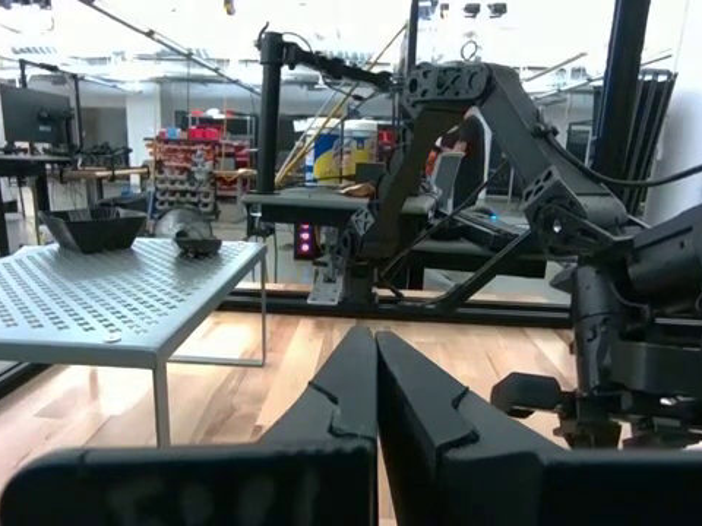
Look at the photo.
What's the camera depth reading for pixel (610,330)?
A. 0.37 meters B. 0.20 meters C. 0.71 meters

A.

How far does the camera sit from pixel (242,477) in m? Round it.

0.04 meters

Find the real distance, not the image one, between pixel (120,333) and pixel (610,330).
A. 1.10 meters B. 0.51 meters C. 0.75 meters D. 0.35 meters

D.

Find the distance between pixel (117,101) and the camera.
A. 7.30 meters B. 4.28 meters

B.

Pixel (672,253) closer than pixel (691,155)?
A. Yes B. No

A.

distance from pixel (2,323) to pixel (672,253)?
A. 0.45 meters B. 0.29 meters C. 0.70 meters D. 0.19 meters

A.

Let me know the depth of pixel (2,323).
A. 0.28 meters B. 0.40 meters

A.

